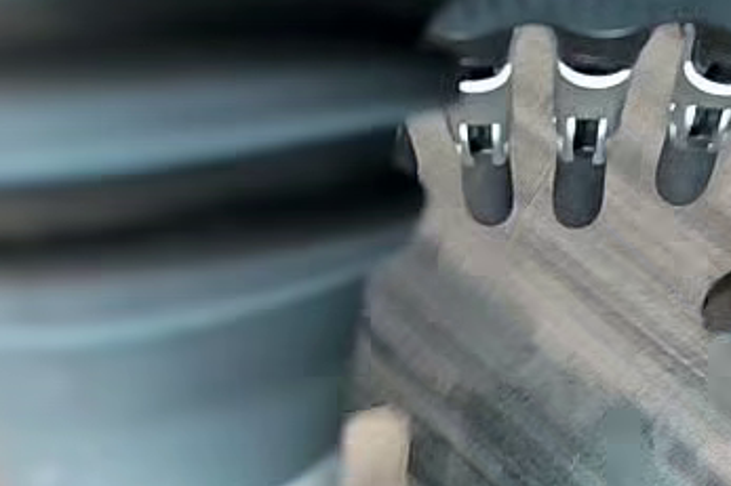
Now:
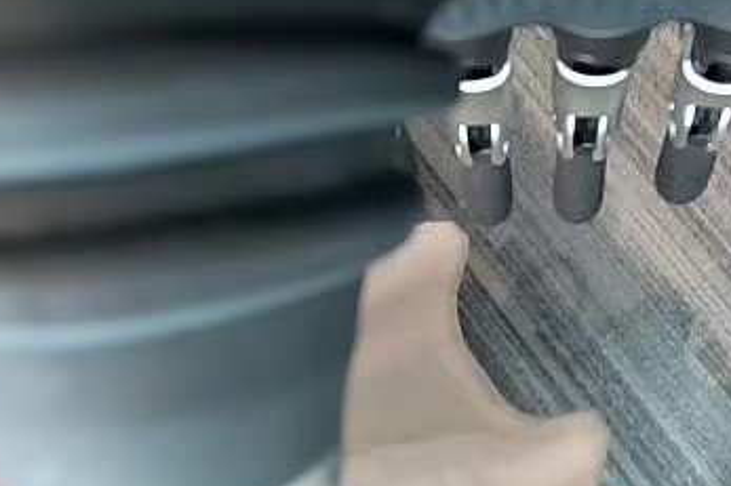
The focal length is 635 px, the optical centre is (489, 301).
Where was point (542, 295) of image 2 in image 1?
[502, 432]
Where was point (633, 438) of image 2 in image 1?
out of view
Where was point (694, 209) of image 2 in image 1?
[627, 318]
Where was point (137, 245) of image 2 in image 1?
on the gripper
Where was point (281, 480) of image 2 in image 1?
on the gripper
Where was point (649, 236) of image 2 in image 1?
[591, 352]
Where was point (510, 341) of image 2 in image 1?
out of view
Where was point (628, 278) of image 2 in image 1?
[581, 397]
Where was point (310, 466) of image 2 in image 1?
on the gripper
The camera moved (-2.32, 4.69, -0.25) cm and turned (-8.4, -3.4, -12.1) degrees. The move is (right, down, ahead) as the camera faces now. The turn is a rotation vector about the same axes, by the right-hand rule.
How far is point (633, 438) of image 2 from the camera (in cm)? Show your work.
Match in image 1: out of view, so can't triangulate
Depth ≈ 63.3 cm
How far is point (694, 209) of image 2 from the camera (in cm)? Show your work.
Match in image 1: (627, 318)
Lens distortion: small
With the camera's turn undone = (627, 318) rotated by (8.4, 3.4, 12.1) degrees = (670, 258)
Parallax in y = 258 − 209 = 49 px
Pixels from centre = 258 − 301 = -43 px
Depth = (focal length × move down − pixels from centre × move ahead) / parallax = (635 × 4.69 − (-43) × (-0.25)) / 49 = (2978.15 − 10.75) / 49 = 2967.4 / 49 = 60.6 cm
